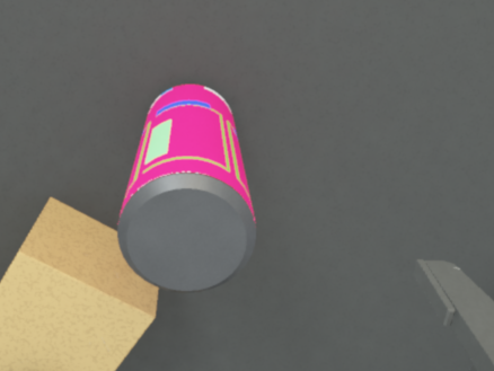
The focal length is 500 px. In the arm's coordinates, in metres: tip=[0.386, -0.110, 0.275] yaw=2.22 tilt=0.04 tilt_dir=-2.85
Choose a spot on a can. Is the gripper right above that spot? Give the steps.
Can: pixel (187, 195)
Going straight down, the gripper lands at: (197, 60)
Gap right in the image ≈ -0.004 m
Gap up in the image ≈ -0.020 m
Image right, in the arm's axes = (cos(yaw), sin(yaw)) = (cos(2.22), sin(2.22)) = (-0.605, 0.797)
Image up, in the arm's axes = (-sin(yaw), cos(yaw)) = (-0.797, -0.605)
Move = gap right · image right + gap up · image up = -0.004 · (-0.605, 0.797) + (-0.020) · (-0.797, -0.605) = (0.018, 0.009) m
Goal = tip + move = (0.386, -0.110) + (0.018, 0.009) = (0.404, -0.101) m
Length of the move = √(0.018² + 0.009²) = 0.02012 m
Lined up (within 0.02 m)? 0.02012 ≥ 0.02, so no
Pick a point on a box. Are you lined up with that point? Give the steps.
Box: pixel (56, 316)
Going straight down, the gripper lands at: (197, 60)
Gap right in the image ≈ -0.079 m
Gap up in the image ≈ -0.134 m
Image right, in the arm's axes = (cos(yaw), sin(yaw)) = (cos(2.22), sin(2.22)) = (-0.605, 0.797)
Image up, in the arm's axes = (-sin(yaw), cos(yaw)) = (-0.797, -0.605)
Move = gap right · image right + gap up · image up = -0.079 · (-0.605, 0.797) + (-0.134) · (-0.797, -0.605) = (0.155, 0.018) m
Goal = tip + move = (0.386, -0.110) + (0.155, 0.018) = (0.541, -0.092) m
Length of the move = √(0.155² + 0.018²) = 0.156 m
Lined up (within 0.02 m)? 0.156 ≥ 0.02, so no
